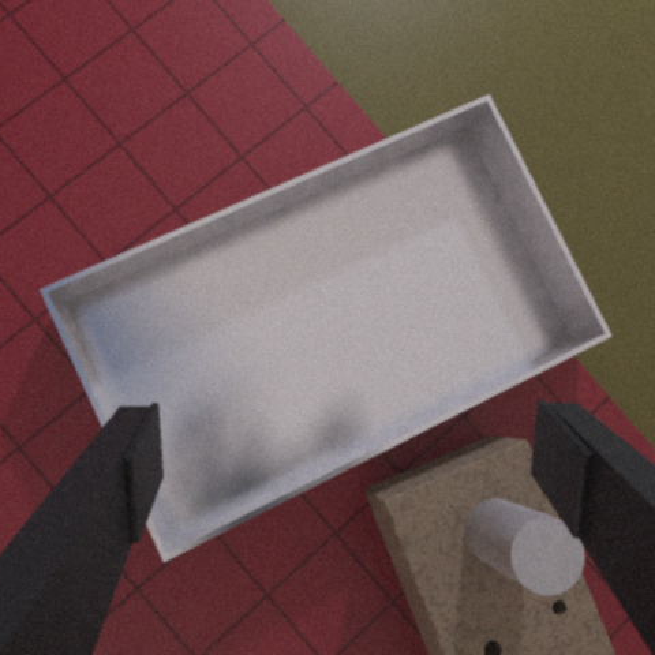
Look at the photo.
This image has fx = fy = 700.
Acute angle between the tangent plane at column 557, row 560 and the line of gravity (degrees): 90
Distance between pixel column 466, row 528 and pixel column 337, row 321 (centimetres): 9
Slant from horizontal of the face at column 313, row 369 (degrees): 0
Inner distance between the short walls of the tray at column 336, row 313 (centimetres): 17
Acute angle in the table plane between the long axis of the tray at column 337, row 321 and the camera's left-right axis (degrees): 26
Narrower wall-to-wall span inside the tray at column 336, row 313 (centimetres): 9
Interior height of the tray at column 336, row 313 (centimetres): 2
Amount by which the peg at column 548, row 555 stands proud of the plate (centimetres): 4
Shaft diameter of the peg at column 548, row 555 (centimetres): 2
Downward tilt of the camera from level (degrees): 80
